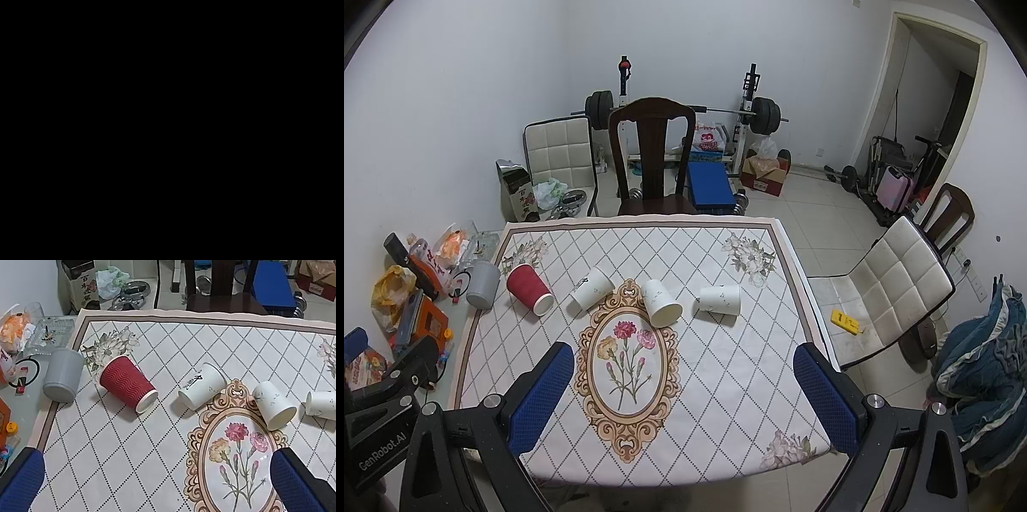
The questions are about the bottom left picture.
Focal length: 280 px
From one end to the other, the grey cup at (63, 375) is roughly 124 mm.
